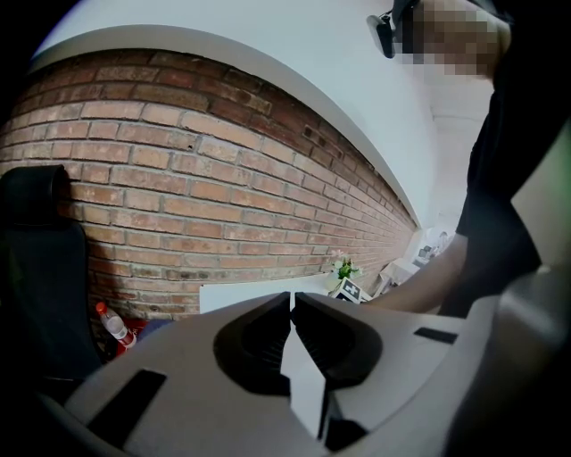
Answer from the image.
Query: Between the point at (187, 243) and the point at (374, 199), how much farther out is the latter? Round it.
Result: 46 cm
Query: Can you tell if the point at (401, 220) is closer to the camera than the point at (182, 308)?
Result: nope
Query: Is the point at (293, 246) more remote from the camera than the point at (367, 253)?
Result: nope
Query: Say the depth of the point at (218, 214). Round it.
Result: 39 cm
